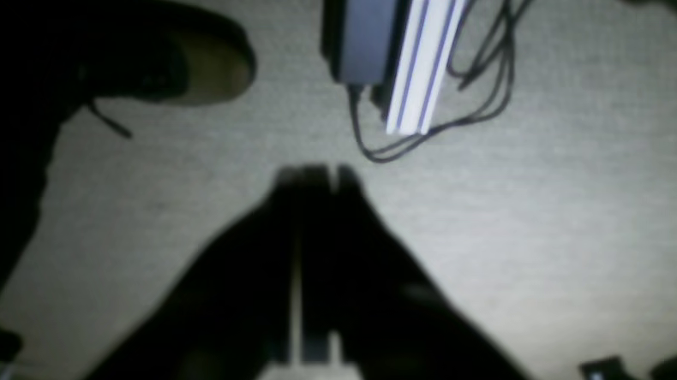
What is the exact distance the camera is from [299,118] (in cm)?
71.2

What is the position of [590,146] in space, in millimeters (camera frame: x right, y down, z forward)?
(383, -64, 736)

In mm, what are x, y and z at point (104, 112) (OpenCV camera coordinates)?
(-350, -115, 690)

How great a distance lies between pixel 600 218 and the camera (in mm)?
854

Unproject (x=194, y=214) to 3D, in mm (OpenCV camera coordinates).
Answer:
(-263, 45, 832)

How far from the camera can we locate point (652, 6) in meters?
0.602

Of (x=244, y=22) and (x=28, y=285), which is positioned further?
(x=28, y=285)

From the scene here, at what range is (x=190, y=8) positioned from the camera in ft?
1.966

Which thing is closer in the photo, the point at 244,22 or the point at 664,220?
the point at 244,22

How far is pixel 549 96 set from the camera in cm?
67.9

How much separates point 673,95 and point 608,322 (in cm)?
64.8

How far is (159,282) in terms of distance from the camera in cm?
96.0

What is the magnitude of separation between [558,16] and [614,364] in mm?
1084

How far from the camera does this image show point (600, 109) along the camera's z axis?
69.2cm

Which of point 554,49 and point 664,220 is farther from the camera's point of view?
point 664,220

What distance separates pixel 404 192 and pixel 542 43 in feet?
0.959

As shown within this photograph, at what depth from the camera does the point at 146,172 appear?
0.763 meters

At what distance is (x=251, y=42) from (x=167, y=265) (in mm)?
507

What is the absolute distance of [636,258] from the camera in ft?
3.105

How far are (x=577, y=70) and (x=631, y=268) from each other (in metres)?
0.530

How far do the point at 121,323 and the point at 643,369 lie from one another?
1.411 meters
